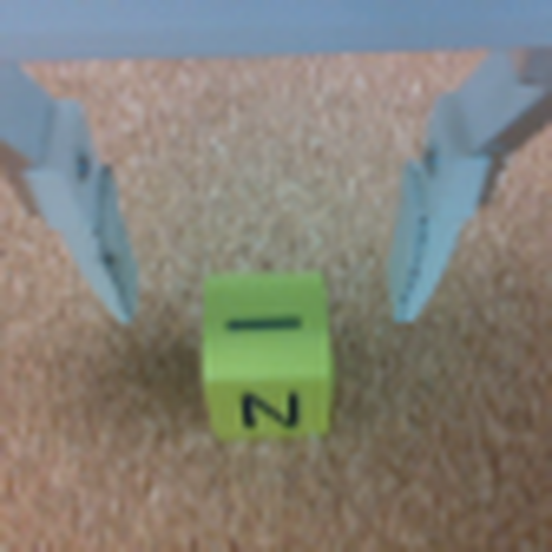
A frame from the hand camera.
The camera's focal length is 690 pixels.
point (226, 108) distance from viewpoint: 0.29 m
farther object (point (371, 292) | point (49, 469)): point (371, 292)
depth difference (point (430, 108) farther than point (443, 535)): 0.10 m
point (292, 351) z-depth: 0.18 m
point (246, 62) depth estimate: 0.31 m
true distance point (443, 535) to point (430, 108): 0.17 m
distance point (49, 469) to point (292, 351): 0.08 m
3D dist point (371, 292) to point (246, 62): 0.13 m
